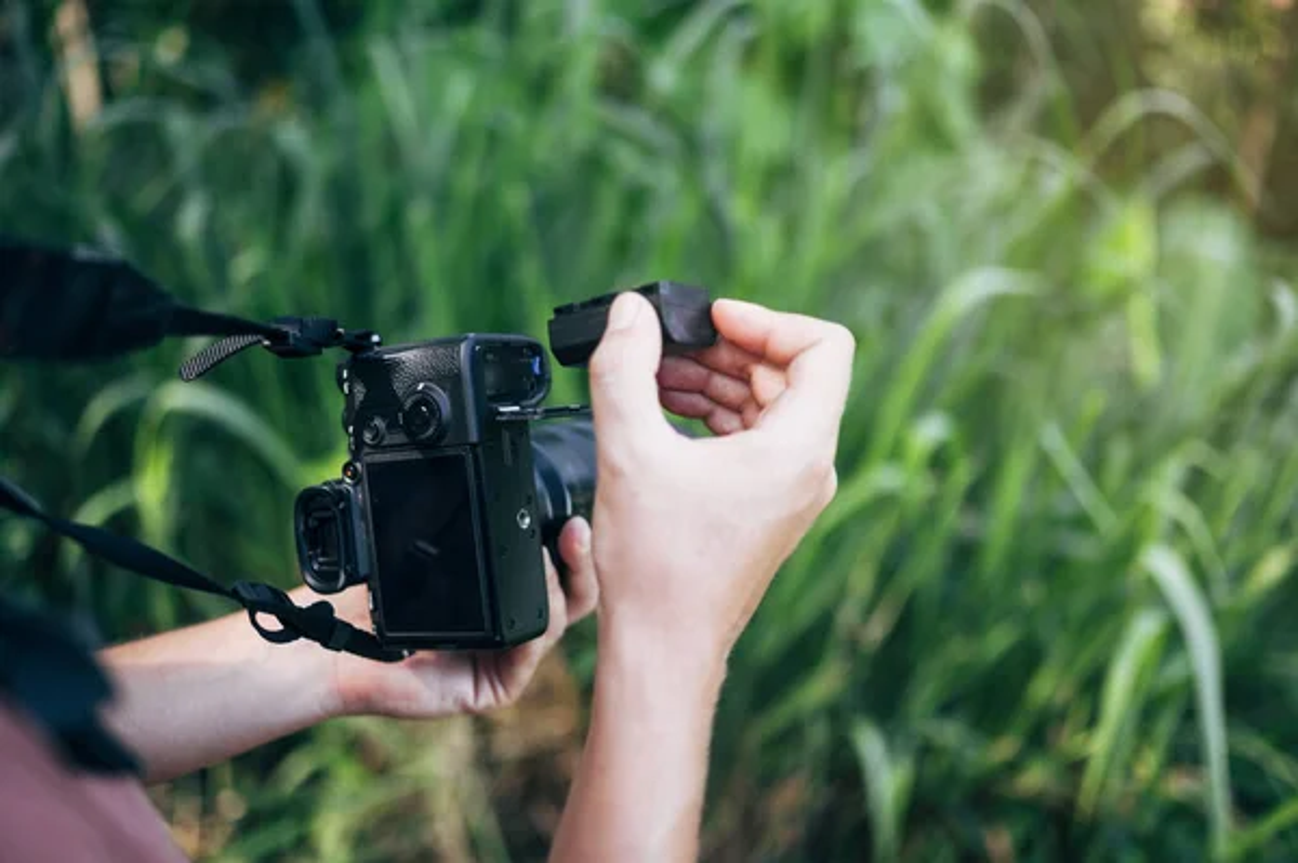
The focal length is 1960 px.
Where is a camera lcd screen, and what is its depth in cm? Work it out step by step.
Pixel: (427, 543)
Endpoints: (416, 453), (438, 632)
Span in pixels = sqrt((438 - 416)^2 + (632 - 453)^2) = 180 px
Real span: about 6.3 cm
Depth = focal length * real span / span in pixels = 1960 * 6.3 / 180 = 68.6 cm
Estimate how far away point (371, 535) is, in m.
0.693
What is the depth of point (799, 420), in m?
0.604
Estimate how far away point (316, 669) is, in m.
0.748
